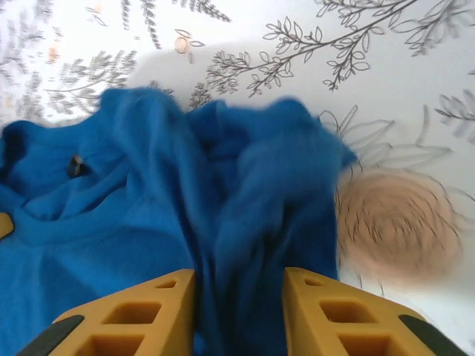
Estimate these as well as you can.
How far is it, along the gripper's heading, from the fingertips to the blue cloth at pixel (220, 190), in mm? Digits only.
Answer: 30
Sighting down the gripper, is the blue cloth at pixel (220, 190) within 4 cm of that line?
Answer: yes
